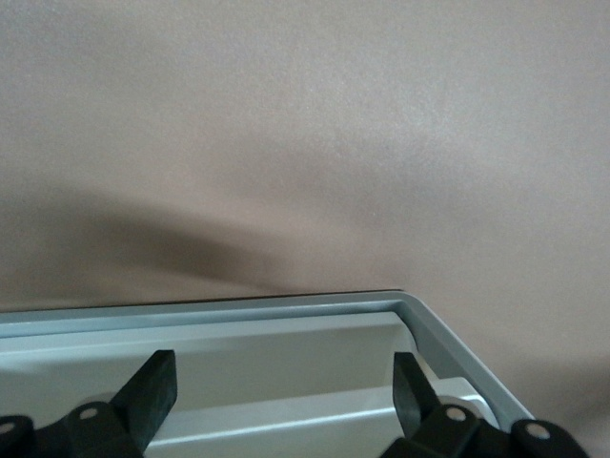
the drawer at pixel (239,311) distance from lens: 8in
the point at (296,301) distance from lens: 9in
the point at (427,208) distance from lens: 9in
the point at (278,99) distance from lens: 7in
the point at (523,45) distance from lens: 8in
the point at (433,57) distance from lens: 8in
